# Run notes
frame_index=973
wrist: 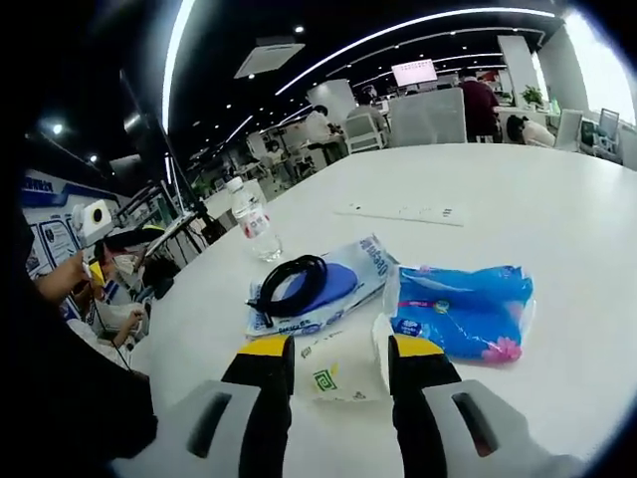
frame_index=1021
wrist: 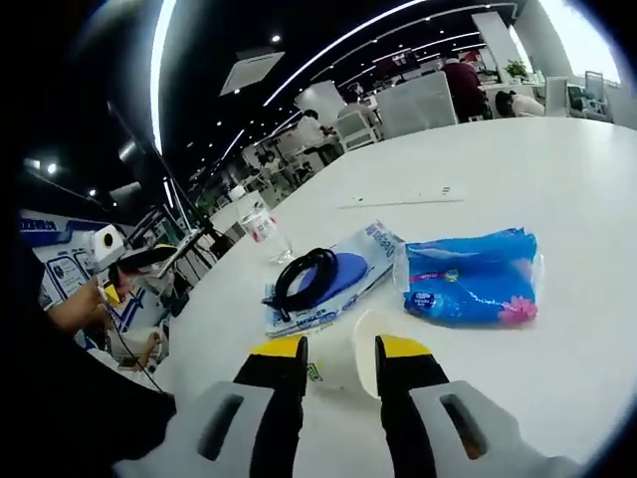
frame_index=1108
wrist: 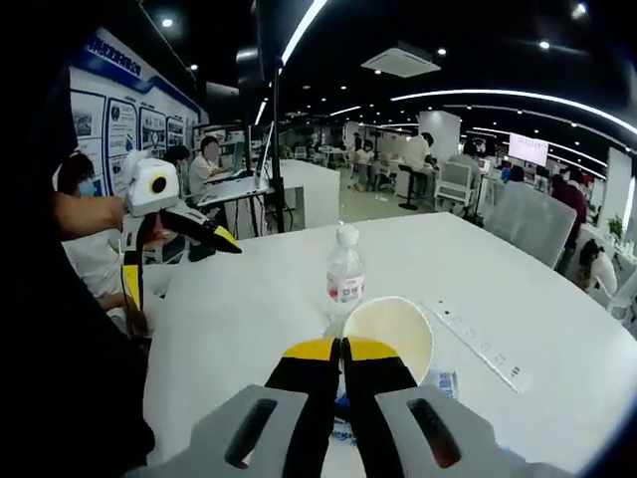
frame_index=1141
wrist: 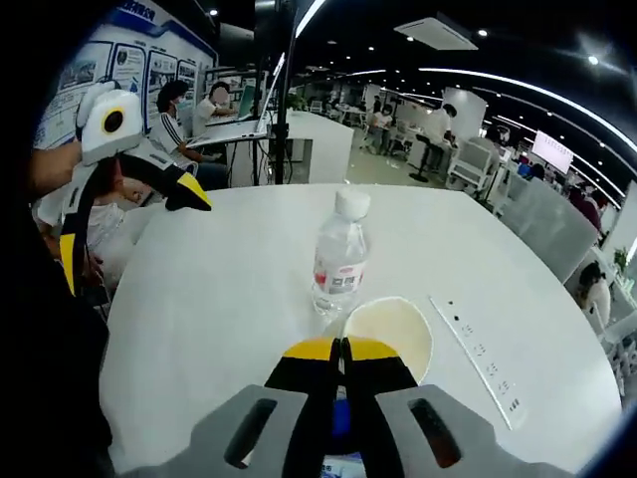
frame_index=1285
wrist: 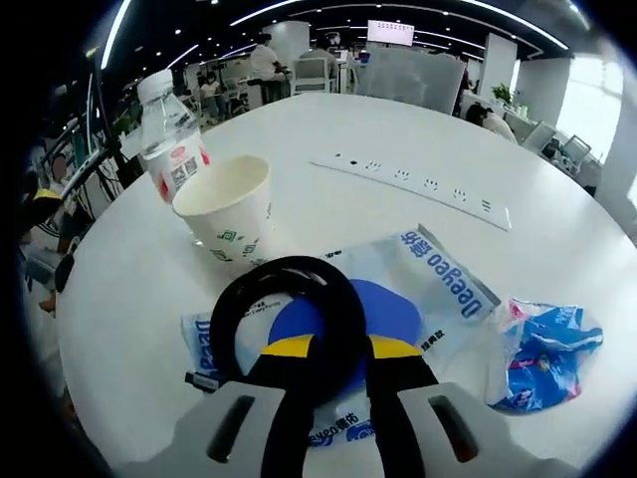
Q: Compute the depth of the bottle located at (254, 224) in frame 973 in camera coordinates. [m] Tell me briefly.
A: The depth is 0.380 m.
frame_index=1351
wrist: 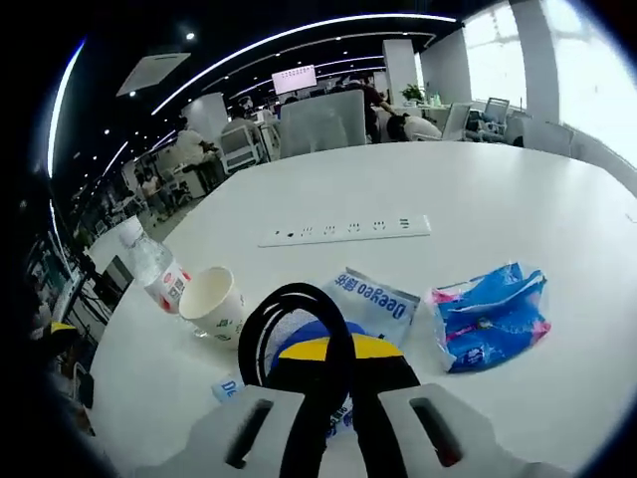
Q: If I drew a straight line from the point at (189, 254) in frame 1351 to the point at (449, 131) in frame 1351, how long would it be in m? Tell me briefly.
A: I'd say 2.133 m.
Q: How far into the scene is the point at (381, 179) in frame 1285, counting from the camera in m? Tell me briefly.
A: About 0.278 m.
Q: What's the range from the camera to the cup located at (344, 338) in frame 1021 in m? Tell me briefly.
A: The depth is 0.227 m.
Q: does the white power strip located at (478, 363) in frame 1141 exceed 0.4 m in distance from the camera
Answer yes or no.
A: No
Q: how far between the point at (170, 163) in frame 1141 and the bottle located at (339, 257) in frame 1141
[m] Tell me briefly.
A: Best guess: 0.217 m.
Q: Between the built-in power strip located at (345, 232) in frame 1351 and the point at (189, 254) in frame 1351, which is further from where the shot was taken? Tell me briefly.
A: I think the point at (189, 254) in frame 1351.
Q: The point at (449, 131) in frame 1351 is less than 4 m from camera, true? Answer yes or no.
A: Yes
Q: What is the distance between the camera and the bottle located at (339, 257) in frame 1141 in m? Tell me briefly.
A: It's 0.218 m away.
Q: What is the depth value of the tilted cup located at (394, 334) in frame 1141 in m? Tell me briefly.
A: Maybe 0.138 m.
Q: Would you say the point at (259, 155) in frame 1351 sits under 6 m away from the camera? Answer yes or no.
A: Yes
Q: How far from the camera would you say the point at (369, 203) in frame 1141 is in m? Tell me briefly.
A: The point at (369, 203) in frame 1141 sits about 0.200 m away.
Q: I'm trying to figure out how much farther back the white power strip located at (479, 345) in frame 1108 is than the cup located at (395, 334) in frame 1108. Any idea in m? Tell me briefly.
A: By about 0.167 m.
